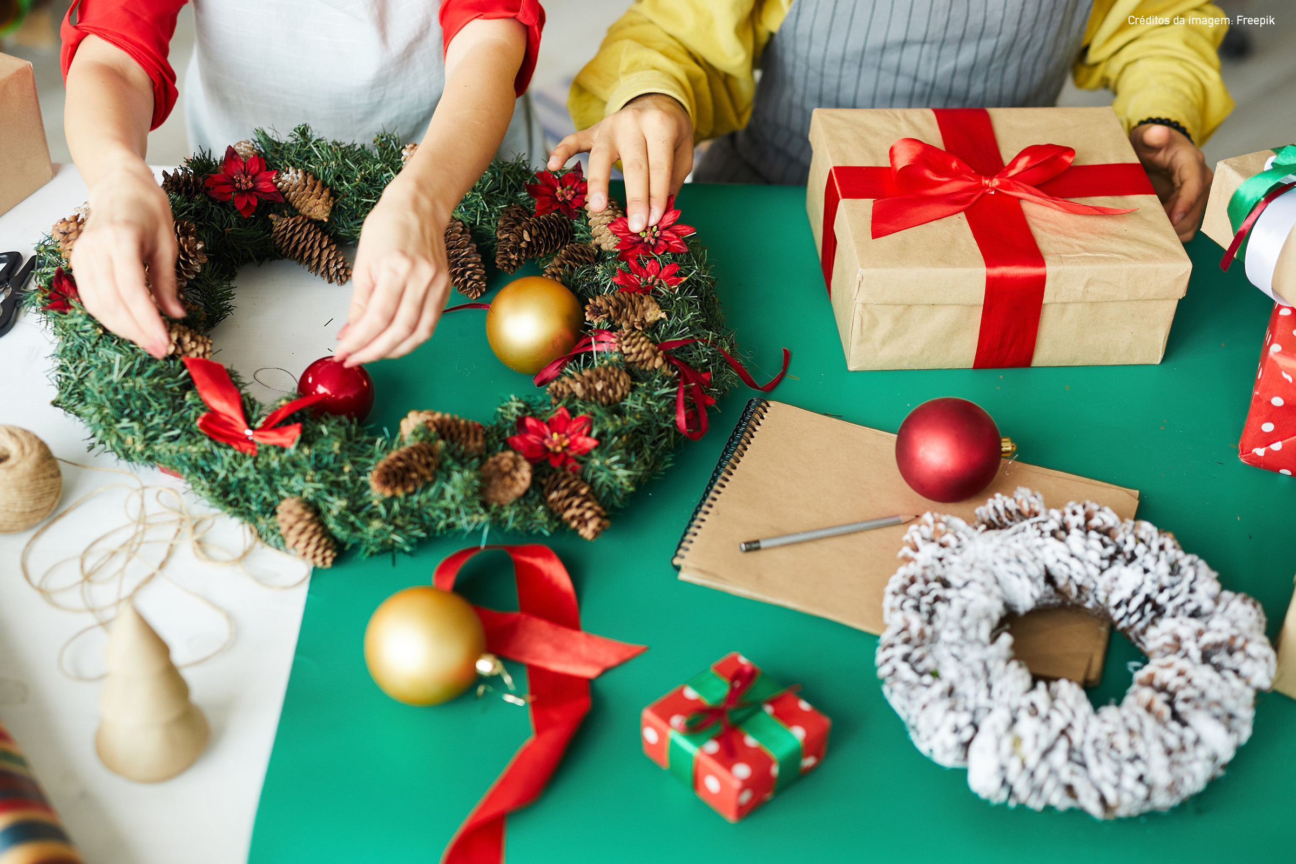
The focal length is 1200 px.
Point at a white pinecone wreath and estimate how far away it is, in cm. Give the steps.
Position in the image: (1059, 714)
Opposite edges: (884, 601), (1254, 710)
Size in the image = sqrt((1254 - 884)^2 + (710 - 601)^2) = 386 px
Actual size: about 20.0 cm
Depth = focal length * actual size / size in the image = 1200 * 20.0 / 386 = 62.2 cm
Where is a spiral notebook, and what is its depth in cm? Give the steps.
Position in the image: (859, 566)
Opposite edges: (708, 488), (1108, 625)
Size in the image = sqrt((1108 - 708)^2 + (625 - 488)^2) = 423 px
Actual size: about 26.1 cm
Depth = focal length * actual size / size in the image = 1200 * 26.1 / 423 = 74.0 cm
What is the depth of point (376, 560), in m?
0.716
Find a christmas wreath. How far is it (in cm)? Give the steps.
Position in the image: (431, 447)
Opposite edges: (57, 343), (773, 385)
Size in the image = sqrt((773 - 57)^2 + (385 - 343)^2) = 717 px
Actual size: about 44.3 cm
Depth = focal length * actual size / size in the image = 1200 * 44.3 / 717 = 74.1 cm
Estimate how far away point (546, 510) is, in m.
0.711
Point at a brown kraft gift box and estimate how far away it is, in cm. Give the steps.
Position in the image: (949, 263)
Opposite edges: (811, 227), (1187, 274)
Size in the image = sqrt((1187 - 811)^2 + (274 - 227)^2) = 379 px
Actual size: about 26.1 cm
Depth = focal length * actual size / size in the image = 1200 * 26.1 / 379 = 82.6 cm
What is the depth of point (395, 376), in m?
0.830
